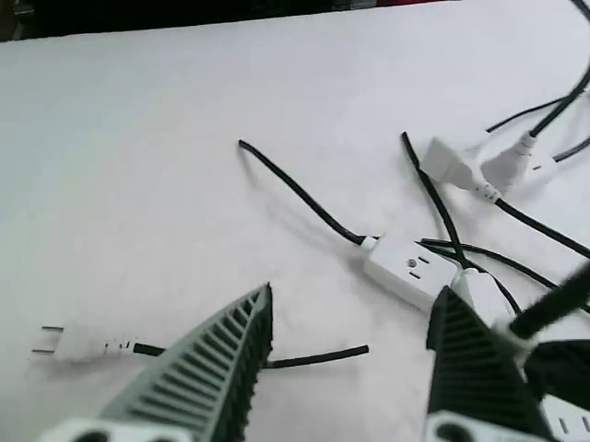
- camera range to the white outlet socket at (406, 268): 228 millimeters
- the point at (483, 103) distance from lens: 301 millimeters
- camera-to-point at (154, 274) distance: 232 millimeters
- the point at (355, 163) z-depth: 269 millimeters
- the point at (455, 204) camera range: 259 millimeters
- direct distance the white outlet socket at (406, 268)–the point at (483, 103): 151 millimeters
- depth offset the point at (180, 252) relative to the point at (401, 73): -70 millimeters
